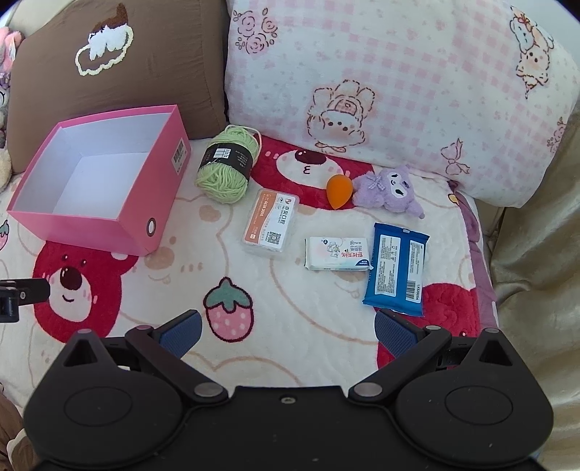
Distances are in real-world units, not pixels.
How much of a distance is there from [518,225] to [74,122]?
1035mm

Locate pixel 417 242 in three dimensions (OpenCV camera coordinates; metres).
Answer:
(0.186, -0.013, 0.358)

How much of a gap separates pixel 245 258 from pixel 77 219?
0.23 meters

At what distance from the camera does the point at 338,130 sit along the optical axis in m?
0.40

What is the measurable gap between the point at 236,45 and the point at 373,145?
276 millimetres

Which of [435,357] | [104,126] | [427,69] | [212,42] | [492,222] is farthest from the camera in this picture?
[492,222]

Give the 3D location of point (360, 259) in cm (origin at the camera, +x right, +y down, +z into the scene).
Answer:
(9.3, 1.1, 34.1)

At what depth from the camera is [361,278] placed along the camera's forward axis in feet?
1.16

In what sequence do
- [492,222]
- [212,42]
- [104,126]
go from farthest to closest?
[492,222] → [104,126] → [212,42]

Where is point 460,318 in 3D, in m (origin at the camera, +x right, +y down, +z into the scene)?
(0.245, 0.095, 0.318)

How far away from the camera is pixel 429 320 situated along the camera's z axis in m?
0.32

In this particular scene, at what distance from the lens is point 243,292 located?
0.34 meters

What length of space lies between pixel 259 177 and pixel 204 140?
143 mm

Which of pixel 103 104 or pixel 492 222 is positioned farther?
pixel 492 222

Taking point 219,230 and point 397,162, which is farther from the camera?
point 397,162

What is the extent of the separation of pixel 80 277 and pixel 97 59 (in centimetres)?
37.4

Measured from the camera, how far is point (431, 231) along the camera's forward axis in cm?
38.3

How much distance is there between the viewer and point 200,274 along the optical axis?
34.8cm

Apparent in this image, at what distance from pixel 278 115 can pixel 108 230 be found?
307 millimetres

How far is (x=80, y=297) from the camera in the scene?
1.041 feet

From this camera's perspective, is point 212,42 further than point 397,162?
No

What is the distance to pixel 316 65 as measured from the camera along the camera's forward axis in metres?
0.32

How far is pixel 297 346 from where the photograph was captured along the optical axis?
1.012 feet
